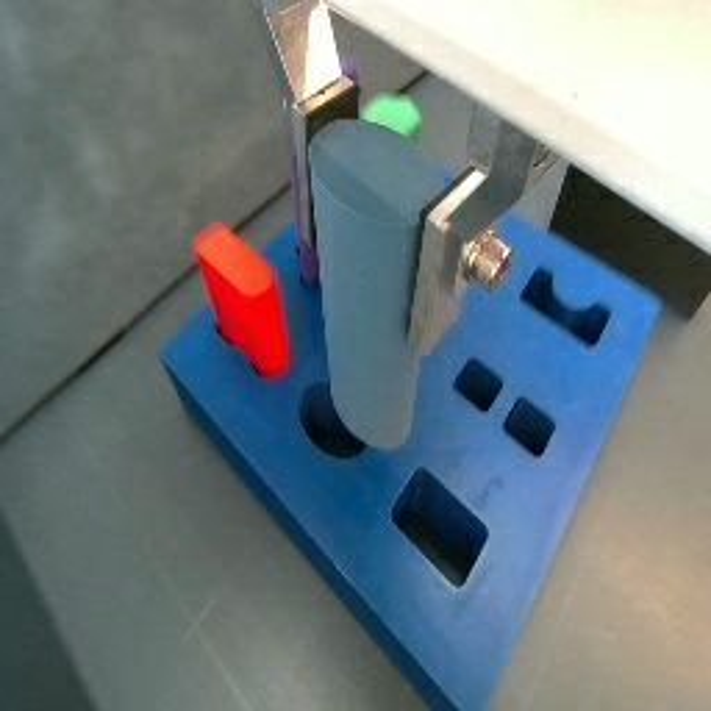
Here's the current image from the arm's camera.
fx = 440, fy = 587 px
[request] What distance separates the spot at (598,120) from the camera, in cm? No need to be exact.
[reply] ~6 cm
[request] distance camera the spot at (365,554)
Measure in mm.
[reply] ~211 mm
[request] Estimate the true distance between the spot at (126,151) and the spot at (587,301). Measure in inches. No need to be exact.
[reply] ~14 in
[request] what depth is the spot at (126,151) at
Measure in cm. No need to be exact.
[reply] ~34 cm
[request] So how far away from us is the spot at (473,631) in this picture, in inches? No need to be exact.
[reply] ~8 in
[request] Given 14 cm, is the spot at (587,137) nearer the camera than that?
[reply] Yes
